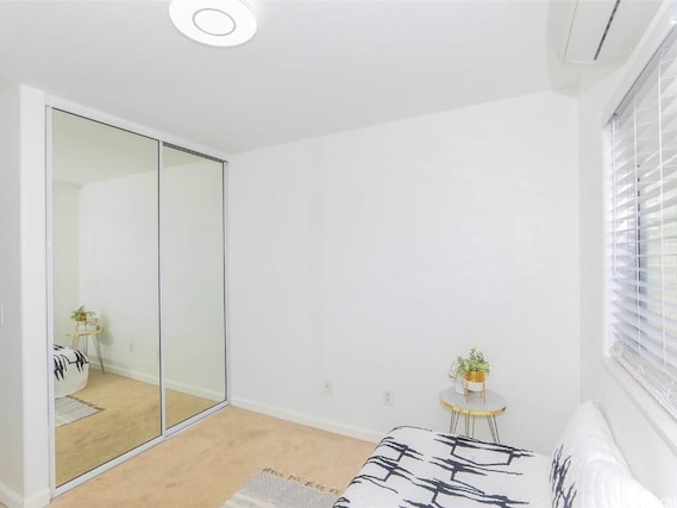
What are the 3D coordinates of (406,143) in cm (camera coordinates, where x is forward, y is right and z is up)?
(271, 50, 81)

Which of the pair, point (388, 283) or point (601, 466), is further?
point (388, 283)

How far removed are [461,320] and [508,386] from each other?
49cm

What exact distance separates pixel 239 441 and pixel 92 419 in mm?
1048

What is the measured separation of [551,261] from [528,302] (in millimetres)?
290

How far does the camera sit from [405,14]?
60.9 inches

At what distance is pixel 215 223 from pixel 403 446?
254cm

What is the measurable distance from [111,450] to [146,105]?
2382mm

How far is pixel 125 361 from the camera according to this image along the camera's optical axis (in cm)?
271

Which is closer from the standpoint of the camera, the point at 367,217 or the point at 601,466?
the point at 601,466

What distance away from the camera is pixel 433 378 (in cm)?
262

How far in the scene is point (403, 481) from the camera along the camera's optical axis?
5.12ft

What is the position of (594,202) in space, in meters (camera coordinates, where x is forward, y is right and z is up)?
(1.92, 1.31, 0.26)

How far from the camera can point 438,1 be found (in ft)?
4.83

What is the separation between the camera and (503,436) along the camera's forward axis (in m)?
2.41

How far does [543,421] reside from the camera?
2.31m

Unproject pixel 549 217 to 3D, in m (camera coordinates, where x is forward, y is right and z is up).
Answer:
(2.29, 1.29, 0.23)

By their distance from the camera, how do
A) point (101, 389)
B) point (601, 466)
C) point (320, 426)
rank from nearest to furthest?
point (601, 466) < point (101, 389) < point (320, 426)

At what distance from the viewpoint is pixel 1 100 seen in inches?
84.4

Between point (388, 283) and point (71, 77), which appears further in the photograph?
point (388, 283)

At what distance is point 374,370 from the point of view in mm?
2835

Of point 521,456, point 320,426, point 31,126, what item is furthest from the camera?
point 320,426

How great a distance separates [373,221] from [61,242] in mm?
2114
